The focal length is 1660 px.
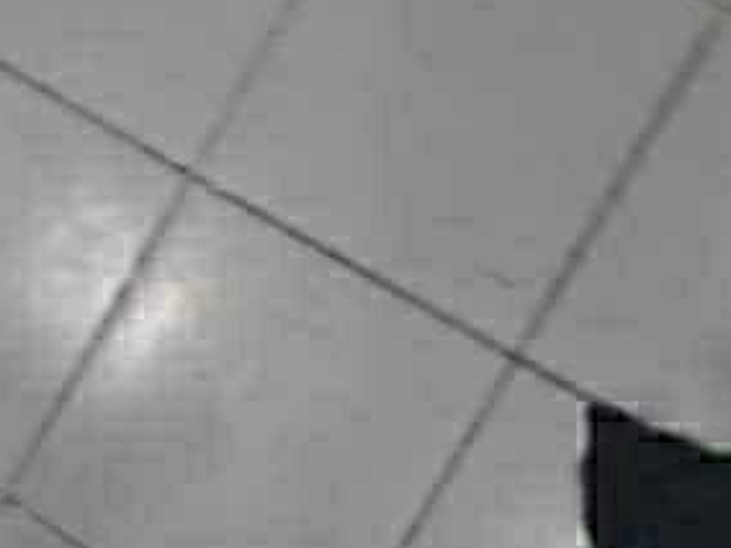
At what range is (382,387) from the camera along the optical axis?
117.0cm

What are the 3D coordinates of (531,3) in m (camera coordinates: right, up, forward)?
(0.116, 0.190, 1.182)

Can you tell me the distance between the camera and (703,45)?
115.4 cm

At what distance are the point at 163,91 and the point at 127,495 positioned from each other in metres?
0.298

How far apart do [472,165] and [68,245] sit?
30.4 centimetres

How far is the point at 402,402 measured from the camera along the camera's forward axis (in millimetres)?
1166

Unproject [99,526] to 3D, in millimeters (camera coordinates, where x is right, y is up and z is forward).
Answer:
(-194, -184, 1196)

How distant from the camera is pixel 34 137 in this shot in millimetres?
1243

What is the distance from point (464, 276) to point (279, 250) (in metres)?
0.136

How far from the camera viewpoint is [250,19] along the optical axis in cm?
122.2

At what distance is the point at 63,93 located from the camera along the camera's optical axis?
1.244 meters

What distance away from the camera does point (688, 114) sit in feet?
3.774

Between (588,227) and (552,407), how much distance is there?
0.127 meters

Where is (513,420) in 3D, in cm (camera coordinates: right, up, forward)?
(10.2, -10.2, 114.7)

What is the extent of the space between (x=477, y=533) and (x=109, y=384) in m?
0.289

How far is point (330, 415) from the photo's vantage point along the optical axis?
3.853 ft

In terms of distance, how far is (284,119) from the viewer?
3.959ft

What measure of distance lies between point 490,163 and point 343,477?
0.244 meters
